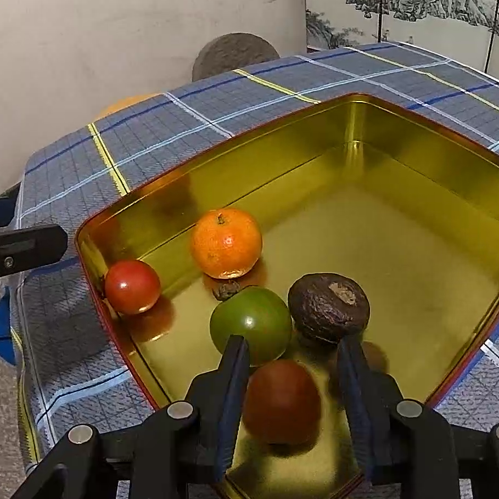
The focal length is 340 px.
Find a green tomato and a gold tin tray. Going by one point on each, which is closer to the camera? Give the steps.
Green tomato: at (250, 323), depth ≈ 13.7 cm
Gold tin tray: at (458, 172), depth ≈ 21.9 cm
Depths: 13.7 < 21.9
Closer: green tomato
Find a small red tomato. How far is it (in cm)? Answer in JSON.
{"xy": [132, 286], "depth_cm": 16.1}
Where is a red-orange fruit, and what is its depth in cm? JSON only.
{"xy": [282, 402], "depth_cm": 11.5}
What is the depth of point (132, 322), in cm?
17.3
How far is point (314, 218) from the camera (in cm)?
22.0
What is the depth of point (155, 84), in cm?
132.5
